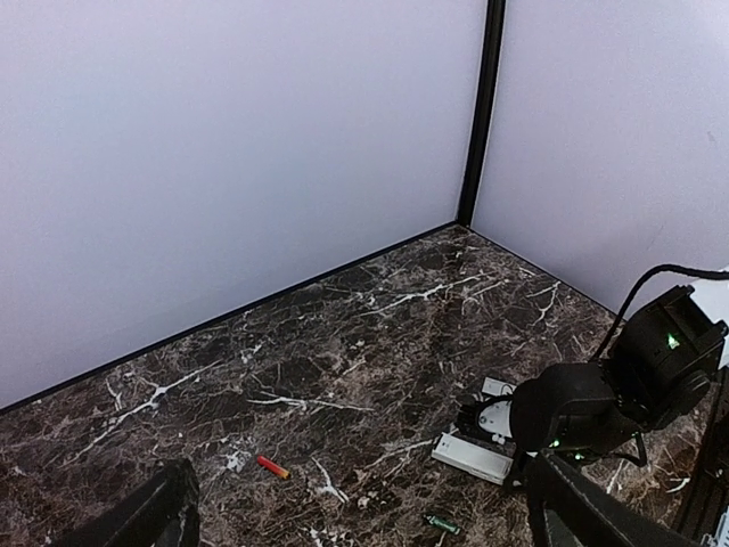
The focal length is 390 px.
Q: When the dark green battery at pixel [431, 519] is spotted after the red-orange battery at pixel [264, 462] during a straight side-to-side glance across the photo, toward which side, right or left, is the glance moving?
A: right
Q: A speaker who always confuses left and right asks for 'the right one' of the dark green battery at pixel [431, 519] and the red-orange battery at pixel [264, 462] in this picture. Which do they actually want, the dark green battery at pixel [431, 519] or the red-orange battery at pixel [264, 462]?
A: the red-orange battery
